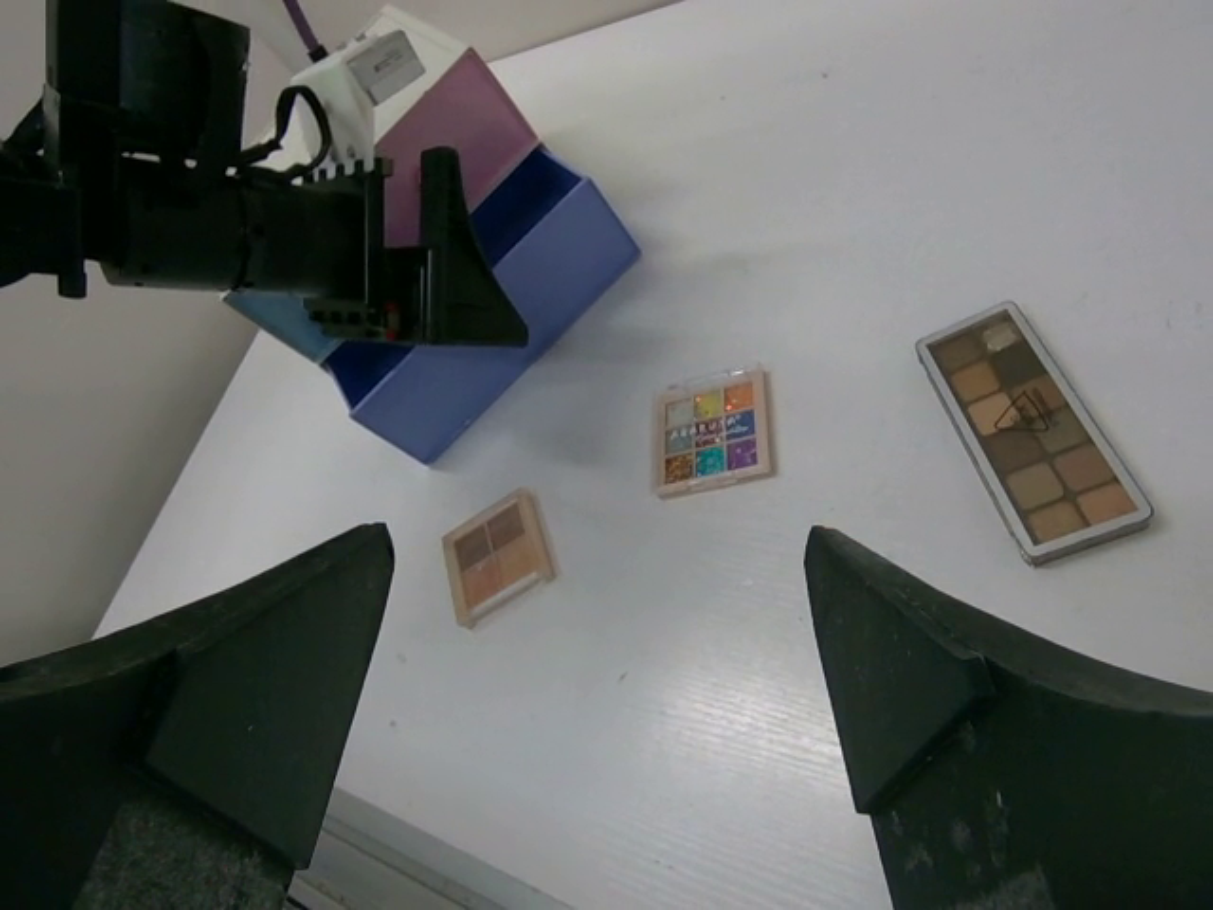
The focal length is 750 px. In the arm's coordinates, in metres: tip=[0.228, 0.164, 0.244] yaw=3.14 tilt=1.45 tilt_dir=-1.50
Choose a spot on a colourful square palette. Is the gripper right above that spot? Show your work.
Colourful square palette: pixel (713, 427)
Where the gripper would land: (881, 740)
Offset right in the image ~ -0.064 m
Offset up in the image ~ 0.179 m
Image right, in the arm's axes = (cos(yaw), sin(yaw)) = (cos(3.14), sin(3.14)) = (-1.000, 0.002)
Image up, in the arm's axes = (-sin(yaw), cos(yaw)) = (-0.002, -1.000)
Move = offset right * image right + offset up * image up = -0.064 * (-1.000, 0.002) + 0.179 * (-0.002, -1.000) = (0.064, -0.179) m
Target = tip + move = (0.228, 0.164) + (0.064, -0.179) = (0.292, -0.015) m
Length of the move = sqrt(0.064**2 + (-0.179)**2) = 0.190 m
Lined up (within 0.02 m)? 0.190 >= 0.02, so no
